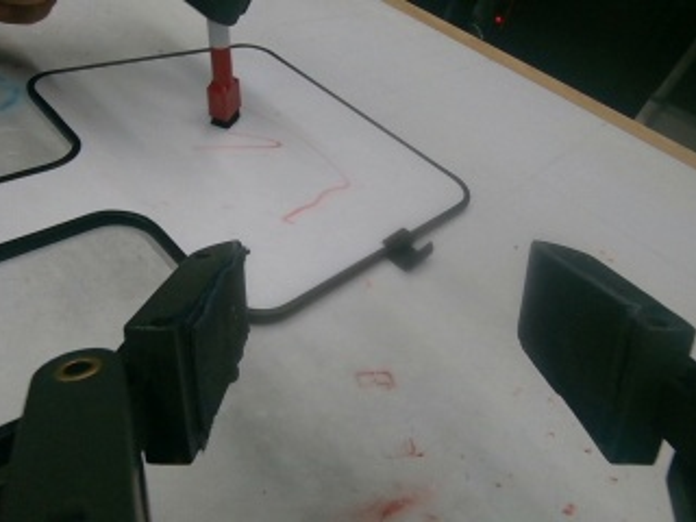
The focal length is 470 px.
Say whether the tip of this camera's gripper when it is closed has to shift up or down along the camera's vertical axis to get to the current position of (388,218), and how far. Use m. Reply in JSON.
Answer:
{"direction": "up", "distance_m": 0.027}

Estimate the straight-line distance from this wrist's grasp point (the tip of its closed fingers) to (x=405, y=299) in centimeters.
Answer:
9.1

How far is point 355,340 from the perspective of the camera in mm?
181

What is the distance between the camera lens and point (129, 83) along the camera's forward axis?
26.7 cm

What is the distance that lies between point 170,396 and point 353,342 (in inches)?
4.54

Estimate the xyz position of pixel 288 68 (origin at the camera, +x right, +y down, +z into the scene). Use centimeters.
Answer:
(-4.1, -13.3, 32.7)

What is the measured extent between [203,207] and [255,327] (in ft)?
0.218

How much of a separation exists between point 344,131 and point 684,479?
0.810 feet

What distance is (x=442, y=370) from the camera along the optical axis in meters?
0.180

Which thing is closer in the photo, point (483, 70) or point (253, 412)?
point (253, 412)

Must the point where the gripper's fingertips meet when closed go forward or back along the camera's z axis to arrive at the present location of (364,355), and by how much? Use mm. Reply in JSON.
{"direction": "forward", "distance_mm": 65}

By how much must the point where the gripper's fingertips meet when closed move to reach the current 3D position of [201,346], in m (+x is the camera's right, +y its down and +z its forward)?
(-0.031, 0.007, -0.040)

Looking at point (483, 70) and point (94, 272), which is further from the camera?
point (483, 70)

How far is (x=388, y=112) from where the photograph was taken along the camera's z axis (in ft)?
1.049

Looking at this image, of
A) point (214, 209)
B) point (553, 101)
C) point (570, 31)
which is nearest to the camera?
point (214, 209)

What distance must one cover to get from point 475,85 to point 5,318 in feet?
1.171

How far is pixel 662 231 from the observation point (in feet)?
0.952

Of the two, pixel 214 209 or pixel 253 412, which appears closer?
pixel 253 412

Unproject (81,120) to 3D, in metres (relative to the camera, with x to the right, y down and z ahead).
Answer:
(-0.133, -0.070, 0.234)

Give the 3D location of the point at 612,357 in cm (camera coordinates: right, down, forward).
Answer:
(4.3, 1.6, 7.6)

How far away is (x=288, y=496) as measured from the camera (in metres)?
0.137

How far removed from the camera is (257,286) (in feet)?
0.605

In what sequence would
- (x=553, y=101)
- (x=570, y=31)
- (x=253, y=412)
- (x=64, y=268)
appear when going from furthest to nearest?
(x=570, y=31)
(x=553, y=101)
(x=64, y=268)
(x=253, y=412)

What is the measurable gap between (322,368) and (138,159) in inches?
5.33

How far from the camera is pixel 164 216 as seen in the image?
20.0cm

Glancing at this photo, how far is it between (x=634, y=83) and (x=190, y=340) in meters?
1.748

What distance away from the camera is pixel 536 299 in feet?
0.325
